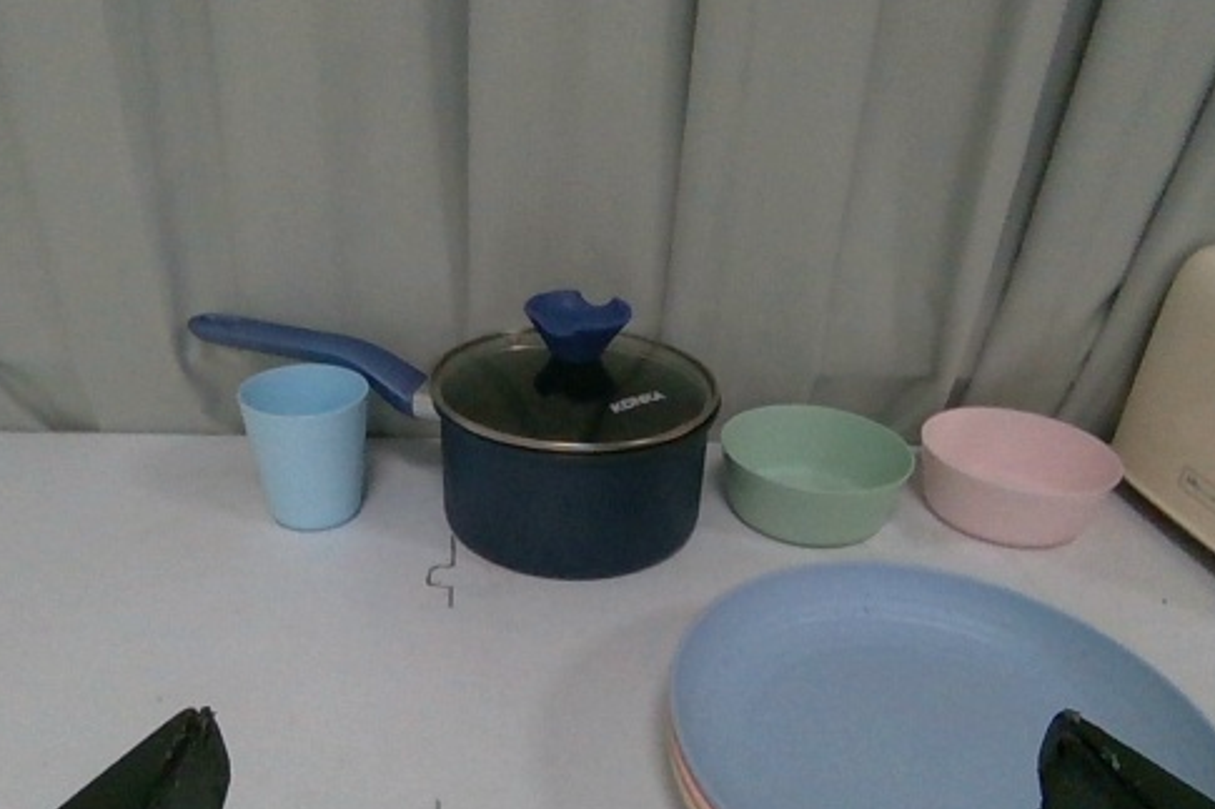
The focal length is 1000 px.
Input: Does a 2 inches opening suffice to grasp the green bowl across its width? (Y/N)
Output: N
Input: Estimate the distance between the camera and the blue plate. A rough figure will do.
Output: 18 inches
